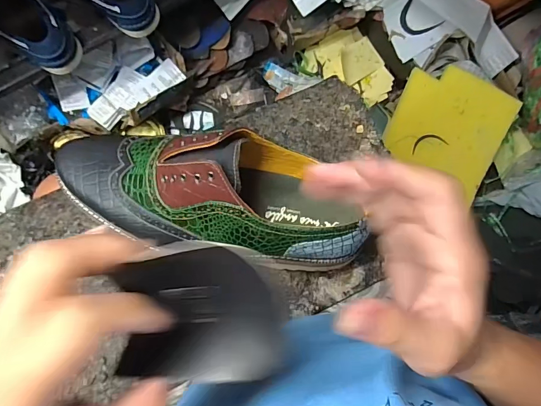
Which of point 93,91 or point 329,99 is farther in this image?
point 93,91

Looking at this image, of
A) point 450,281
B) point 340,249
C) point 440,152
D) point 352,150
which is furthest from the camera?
point 440,152

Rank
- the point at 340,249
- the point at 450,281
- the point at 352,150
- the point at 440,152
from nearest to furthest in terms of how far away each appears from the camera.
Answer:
the point at 450,281 < the point at 340,249 < the point at 352,150 < the point at 440,152

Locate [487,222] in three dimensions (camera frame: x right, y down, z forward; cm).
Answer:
(52.0, 4.7, 80.8)

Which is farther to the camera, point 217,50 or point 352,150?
point 217,50

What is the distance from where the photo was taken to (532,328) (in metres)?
0.746

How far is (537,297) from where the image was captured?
771 millimetres

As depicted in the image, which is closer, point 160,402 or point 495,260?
point 160,402

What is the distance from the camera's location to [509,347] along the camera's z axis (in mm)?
220

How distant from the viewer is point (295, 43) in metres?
0.810

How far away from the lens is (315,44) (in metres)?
0.887

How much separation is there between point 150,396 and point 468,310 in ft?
0.561

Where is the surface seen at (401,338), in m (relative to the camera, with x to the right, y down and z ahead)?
(0.061, 0.063, 0.157)

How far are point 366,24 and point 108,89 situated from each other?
1.930ft

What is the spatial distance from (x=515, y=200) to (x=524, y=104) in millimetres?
211

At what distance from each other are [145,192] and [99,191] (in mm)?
49

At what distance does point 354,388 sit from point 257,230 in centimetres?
14.9

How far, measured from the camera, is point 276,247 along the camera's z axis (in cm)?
32.1

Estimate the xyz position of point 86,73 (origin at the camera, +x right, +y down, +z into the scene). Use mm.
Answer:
(-344, -241, 737)

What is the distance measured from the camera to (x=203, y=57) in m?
0.793

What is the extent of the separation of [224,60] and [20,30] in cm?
35.3

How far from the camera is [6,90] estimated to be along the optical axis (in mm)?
620

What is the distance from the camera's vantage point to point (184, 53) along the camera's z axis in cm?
76.4
